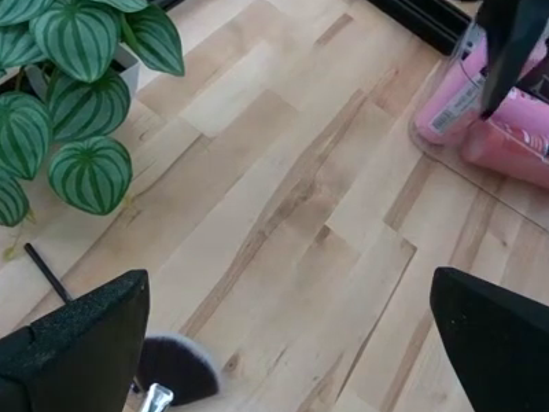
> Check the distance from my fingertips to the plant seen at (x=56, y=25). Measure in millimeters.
roughly 259 mm
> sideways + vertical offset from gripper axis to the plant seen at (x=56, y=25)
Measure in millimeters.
left 135 mm; up 69 mm
